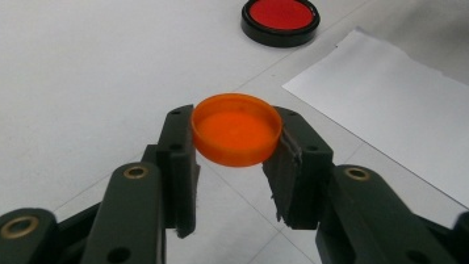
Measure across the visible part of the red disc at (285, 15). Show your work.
Real size ≈ 5.4 cm
Edges: (251, 15), (312, 15)
Size in the image = 312 - 251 = 61 px
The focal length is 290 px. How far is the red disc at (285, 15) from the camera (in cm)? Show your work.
Depth = focal length * real size / size in the image = 290 * 5.4 / 61 = 25.7 cm
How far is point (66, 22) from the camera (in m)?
0.262
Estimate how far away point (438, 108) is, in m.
0.205
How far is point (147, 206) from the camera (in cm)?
6.4
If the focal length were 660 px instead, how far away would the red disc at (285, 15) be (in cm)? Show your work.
Depth = focal length * real size / size in the image = 660 * 5.4 / 61 = 58.4 cm
